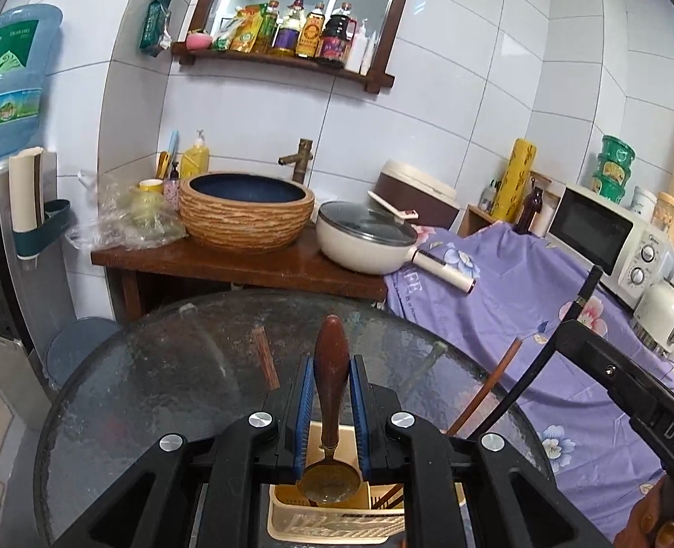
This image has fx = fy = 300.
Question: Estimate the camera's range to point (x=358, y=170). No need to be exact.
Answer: Looks like 106 cm.

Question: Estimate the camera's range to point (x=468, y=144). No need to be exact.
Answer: Looks like 106 cm.

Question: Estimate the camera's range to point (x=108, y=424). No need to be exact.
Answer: Looks like 26 cm.

